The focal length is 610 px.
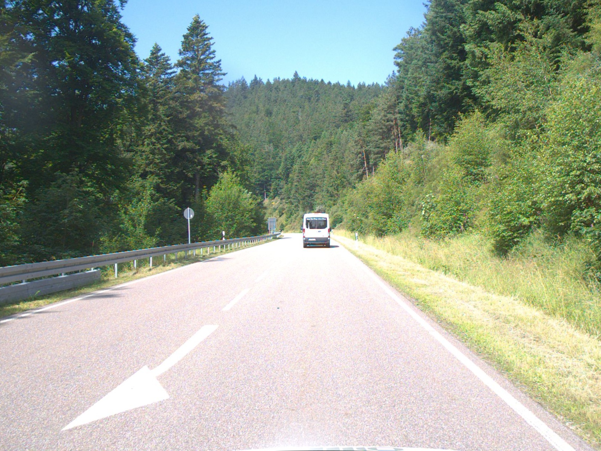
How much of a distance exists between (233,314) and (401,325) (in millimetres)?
3085

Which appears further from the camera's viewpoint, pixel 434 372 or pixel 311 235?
pixel 311 235

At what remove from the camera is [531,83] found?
26815 millimetres

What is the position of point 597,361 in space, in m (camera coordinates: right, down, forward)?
(3.35, 1.46, 6.74)

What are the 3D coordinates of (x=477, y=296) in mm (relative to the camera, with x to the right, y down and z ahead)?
(3790, 1449, 12888)

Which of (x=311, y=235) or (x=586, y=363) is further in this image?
(x=311, y=235)

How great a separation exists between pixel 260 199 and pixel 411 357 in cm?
6985

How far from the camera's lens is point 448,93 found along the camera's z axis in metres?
57.9

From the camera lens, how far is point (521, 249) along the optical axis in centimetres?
1760

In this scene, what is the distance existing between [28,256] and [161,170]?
52.4 m

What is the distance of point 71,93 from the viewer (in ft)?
132

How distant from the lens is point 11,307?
39.1ft

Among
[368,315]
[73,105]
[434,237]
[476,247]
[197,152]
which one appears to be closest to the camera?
[368,315]

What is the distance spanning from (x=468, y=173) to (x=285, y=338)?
26.2 m

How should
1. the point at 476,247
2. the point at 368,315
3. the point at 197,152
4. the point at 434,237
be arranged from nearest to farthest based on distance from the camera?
the point at 368,315, the point at 476,247, the point at 434,237, the point at 197,152

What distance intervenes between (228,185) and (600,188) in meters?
64.1

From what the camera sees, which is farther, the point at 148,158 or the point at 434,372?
the point at 148,158

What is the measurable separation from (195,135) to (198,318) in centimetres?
6838

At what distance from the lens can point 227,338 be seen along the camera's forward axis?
27.7 feet

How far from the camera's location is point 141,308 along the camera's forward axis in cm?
1171

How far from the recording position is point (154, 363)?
6.94 metres

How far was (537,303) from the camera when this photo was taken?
11.6 m

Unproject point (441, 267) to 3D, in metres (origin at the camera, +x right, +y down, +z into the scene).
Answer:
(4.86, 1.39, 20.73)
